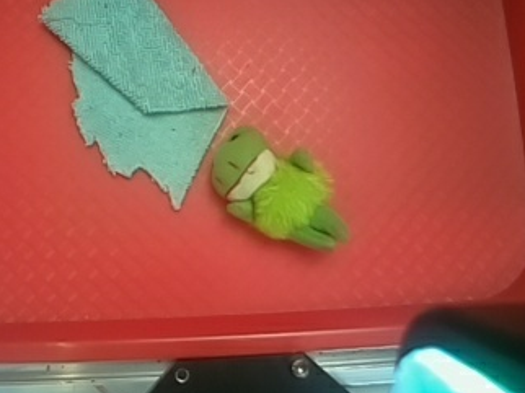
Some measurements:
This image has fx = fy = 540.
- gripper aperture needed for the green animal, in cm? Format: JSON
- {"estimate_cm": 4.4}
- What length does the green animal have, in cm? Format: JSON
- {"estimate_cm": 6.7}
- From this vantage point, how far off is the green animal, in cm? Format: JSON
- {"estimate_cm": 26.1}
